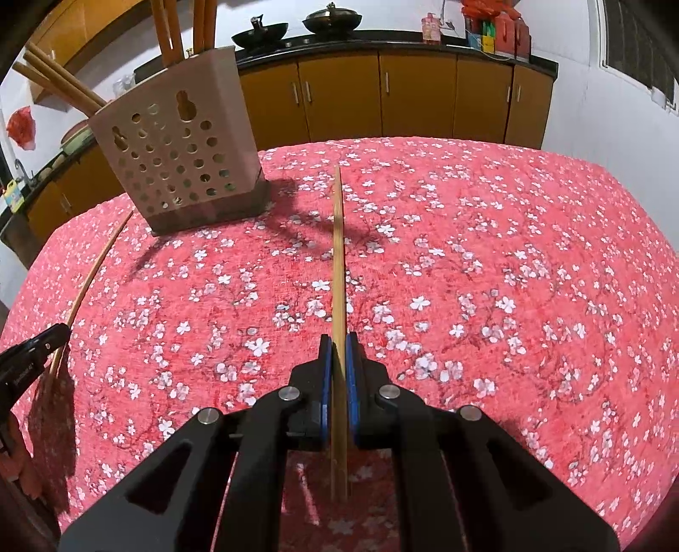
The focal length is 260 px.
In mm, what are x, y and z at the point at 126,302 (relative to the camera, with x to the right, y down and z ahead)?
(-180, 23, 167)

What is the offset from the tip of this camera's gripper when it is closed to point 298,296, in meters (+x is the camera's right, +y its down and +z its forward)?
(-0.025, -0.024, 0.028)

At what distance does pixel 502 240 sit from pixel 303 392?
0.581 feet

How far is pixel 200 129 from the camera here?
149 millimetres

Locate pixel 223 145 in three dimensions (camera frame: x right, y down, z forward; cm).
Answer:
(-8.6, -9.7, 16.5)

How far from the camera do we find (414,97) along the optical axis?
107.7cm

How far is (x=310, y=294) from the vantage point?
157mm

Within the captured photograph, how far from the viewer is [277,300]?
0.156 meters

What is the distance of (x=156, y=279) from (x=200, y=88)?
152mm

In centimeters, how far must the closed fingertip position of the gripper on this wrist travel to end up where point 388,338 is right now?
2.5

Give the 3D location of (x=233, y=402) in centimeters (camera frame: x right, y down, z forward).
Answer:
(-5.5, 6.6, 11.7)

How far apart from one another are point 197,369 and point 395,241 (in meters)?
0.154

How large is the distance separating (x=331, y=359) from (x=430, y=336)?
0.190 feet

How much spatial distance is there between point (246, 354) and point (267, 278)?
55mm

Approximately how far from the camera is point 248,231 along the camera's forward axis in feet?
0.669

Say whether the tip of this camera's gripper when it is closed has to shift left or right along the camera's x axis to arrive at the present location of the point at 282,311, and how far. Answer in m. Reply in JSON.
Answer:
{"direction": "left", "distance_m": 0.034}

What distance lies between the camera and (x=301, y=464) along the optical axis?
0.314 feet

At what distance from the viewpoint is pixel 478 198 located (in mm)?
210

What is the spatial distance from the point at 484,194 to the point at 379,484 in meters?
0.244

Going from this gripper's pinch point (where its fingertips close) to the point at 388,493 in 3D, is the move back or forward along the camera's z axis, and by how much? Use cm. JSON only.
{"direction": "back", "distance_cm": 4.6}

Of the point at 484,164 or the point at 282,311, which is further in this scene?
the point at 484,164

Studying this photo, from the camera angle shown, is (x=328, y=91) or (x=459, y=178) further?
(x=328, y=91)

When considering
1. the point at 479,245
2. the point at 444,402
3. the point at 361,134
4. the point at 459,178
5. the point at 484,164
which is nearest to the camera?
the point at 444,402

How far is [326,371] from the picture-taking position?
92mm

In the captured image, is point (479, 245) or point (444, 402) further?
point (479, 245)

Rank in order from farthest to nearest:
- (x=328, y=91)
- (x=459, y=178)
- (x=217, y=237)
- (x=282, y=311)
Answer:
(x=328, y=91) > (x=459, y=178) > (x=217, y=237) > (x=282, y=311)

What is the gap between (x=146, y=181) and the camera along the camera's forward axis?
174mm
